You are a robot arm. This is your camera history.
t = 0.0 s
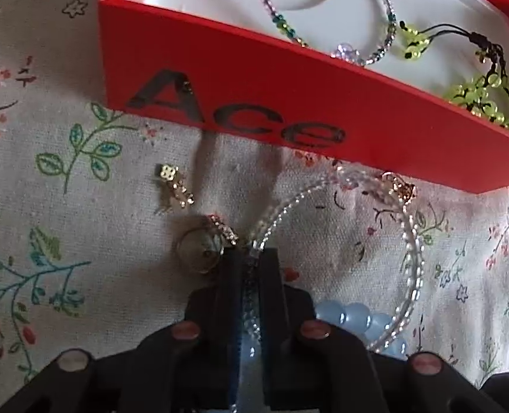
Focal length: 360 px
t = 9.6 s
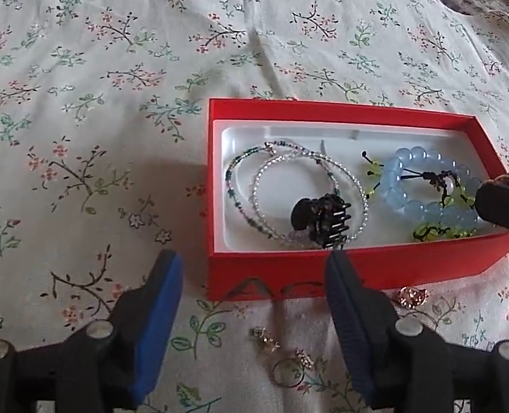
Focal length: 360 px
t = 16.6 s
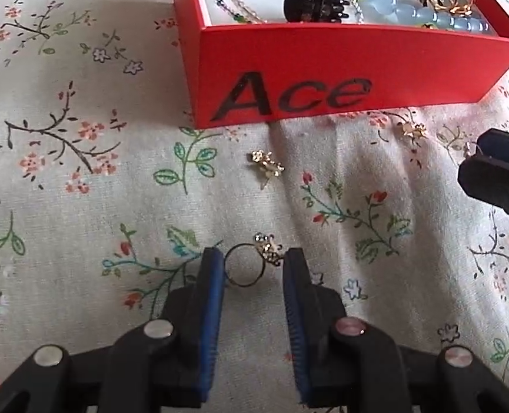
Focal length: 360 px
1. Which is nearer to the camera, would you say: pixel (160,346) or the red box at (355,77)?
pixel (160,346)
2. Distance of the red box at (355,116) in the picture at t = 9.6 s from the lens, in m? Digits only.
0.201
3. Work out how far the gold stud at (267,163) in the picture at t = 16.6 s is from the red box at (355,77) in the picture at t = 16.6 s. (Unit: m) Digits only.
0.052
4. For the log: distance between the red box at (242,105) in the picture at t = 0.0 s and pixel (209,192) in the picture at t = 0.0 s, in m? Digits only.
0.033
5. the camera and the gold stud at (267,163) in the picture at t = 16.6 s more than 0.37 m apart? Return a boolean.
False
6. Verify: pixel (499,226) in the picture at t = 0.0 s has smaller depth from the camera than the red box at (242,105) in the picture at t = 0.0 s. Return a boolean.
False
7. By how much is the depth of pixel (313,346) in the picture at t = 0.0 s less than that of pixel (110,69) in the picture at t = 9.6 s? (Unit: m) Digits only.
0.213
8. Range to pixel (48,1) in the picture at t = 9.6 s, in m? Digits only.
0.306
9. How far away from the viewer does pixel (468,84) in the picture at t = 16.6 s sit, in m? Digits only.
0.163
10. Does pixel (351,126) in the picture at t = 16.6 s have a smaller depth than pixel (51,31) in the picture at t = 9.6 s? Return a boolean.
True
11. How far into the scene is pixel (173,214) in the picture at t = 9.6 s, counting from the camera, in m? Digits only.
0.205
